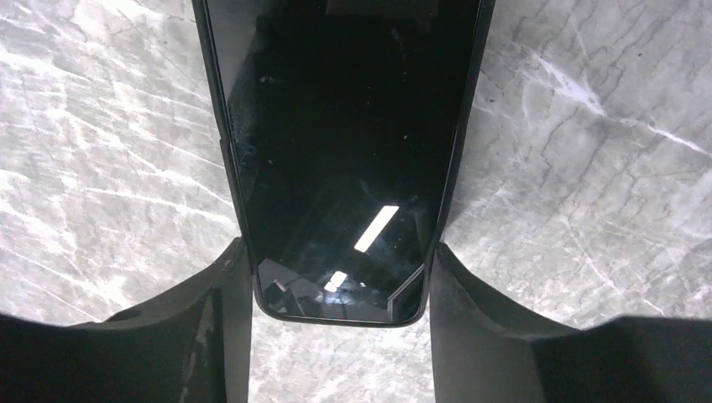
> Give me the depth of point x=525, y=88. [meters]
0.111 meters
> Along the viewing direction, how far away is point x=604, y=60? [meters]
0.105 meters
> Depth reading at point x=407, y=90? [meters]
0.107 meters
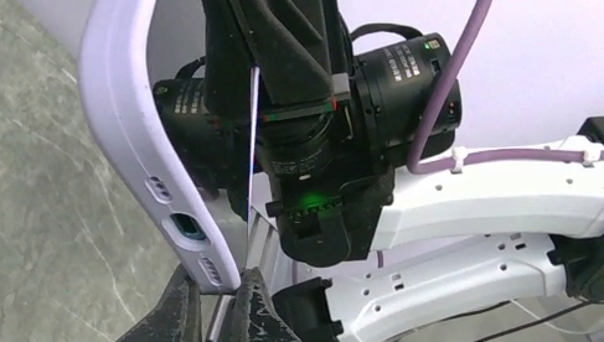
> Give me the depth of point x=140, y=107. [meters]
0.082 meters
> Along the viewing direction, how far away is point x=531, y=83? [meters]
0.713 meters
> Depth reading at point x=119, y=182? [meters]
0.594 meters
